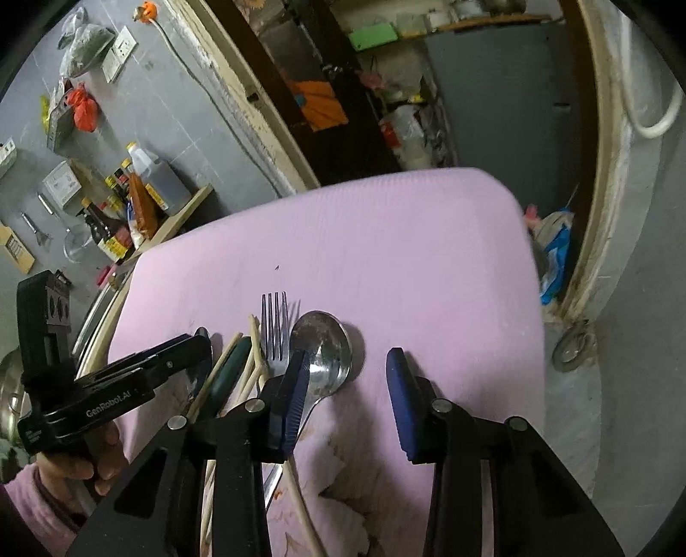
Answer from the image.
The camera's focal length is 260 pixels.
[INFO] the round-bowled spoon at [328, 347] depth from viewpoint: 4.9 inches.
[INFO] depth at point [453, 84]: 20.7 inches.
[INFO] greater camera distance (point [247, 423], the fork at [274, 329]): The fork at [274, 329].
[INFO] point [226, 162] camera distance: 21.0 inches.
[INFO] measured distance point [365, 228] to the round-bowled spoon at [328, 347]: 3.6 inches.
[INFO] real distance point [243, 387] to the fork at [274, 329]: 1.7 inches.
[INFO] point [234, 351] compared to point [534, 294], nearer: Point [534, 294].
